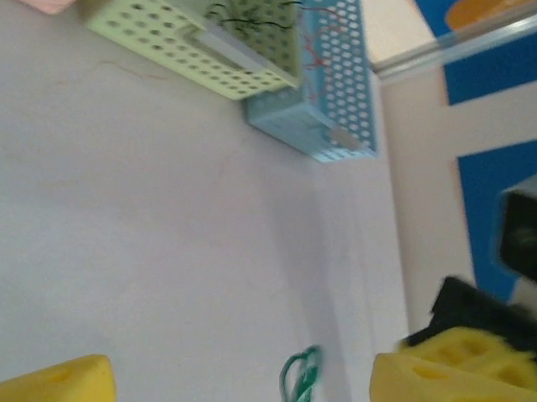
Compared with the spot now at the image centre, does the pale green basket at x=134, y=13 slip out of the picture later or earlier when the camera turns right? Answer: Earlier
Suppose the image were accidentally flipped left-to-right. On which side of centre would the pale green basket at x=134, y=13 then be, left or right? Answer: Right
